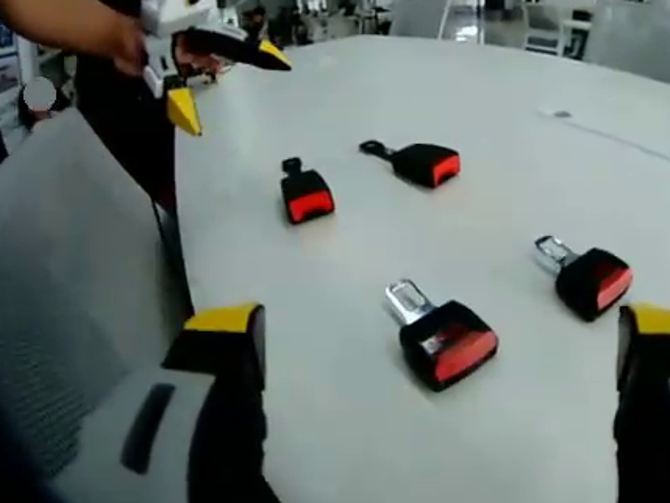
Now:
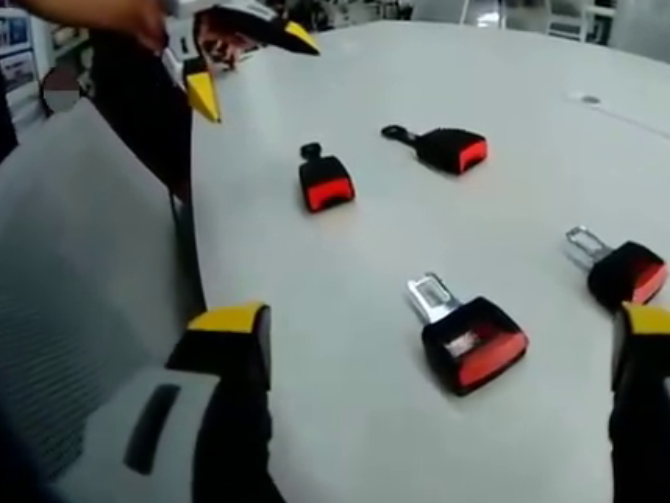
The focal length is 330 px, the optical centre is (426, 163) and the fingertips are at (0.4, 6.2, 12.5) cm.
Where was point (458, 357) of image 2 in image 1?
[433, 355]
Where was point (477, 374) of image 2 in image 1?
[451, 370]
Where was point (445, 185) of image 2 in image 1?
[420, 198]
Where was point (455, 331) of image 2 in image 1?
[429, 332]
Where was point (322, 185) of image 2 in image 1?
[303, 197]
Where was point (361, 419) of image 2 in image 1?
[345, 417]
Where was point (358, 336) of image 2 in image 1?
[340, 340]
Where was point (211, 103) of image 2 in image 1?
[192, 117]
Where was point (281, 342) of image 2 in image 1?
[269, 347]
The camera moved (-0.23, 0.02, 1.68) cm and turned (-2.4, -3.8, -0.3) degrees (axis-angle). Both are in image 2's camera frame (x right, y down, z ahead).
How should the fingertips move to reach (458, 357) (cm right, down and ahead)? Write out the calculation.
In image 1: (433, 355)
Lens distortion: large, but it mostly cancels out here
Corrected for the turn = (433, 355) rotated by (2.4, 3.8, 0.3) degrees = (454, 338)
Parallax in y = 338 − 357 = -19 px
Pixels from centre = 338 − 163 = 175 px
Depth = (focal length × move down − pixels from centre × move ahead) / parallax = (330 × 0.02 − 175 × 1.68) / (-19) = (6.6 − 294) / (-19) = -287.4 / (-19) = 15.1 cm
Right of the camera ≈ 1.7 cm
Down from the camera ≈ 10.2 cm
Offset = (right, down, depth) − fingertips = (1.7, 10.2, 15.1) − (0.4, 6.2, 12.5) = (1.3, 4.0, 2.6) cm
Between the fingers? no
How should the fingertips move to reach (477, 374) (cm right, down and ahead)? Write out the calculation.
In image 1: (451, 370)
Lens distortion: large, but it mostly cancels out here
Corrected for the turn = (451, 370) rotated by (2.4, 3.8, 0.3) degrees = (471, 353)
Parallax in y = 353 − 374 = -21 px
Pixels from centre = 353 − 163 = 190 px
Depth = (focal length × move down − pixels from centre × move ahead) / parallax = (330 × 0.02 − 190 × 1.68) / (-21) = (6.6 − 319.2) / (-21) = -312.6 / (-21) = 14.9 cm
Right of the camera ≈ 2.7 cm
Down from the camera ≈ 11.2 cm
Offset = (right, down, depth) − fingertips = (2.7, 11.2, 14.9) − (0.4, 6.2, 12.5) = (2.3, 5.0, 2.4) cm
Between the fingers? no
